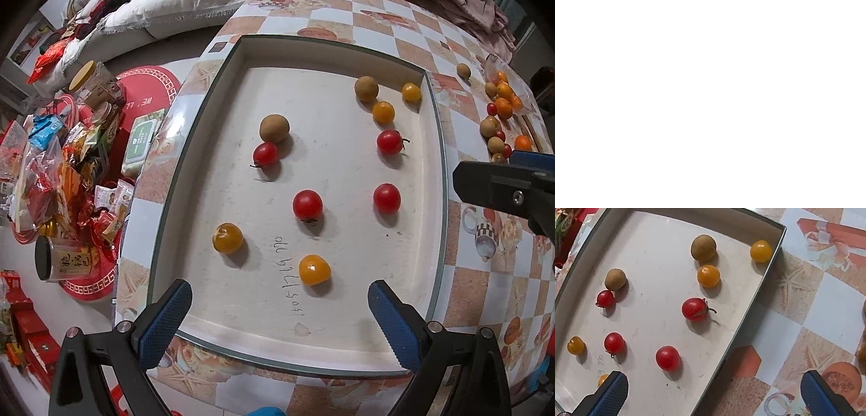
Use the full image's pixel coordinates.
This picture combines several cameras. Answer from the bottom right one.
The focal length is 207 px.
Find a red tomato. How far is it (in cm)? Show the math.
Pixel: (667, 358)
Edges: (662, 347), (674, 372)
Apparent size = sqrt((674 - 662)**2 + (372 - 347)**2) = 28 px
True size ~ 2.6 cm
Depth = focal length * true size / apparent size = 207 * 2.6 / 28 = 19.2 cm
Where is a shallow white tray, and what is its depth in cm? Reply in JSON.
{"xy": [638, 226], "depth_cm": 23.1}
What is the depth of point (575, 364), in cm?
21.4
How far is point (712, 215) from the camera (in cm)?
20.8
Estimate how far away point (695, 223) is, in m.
0.217
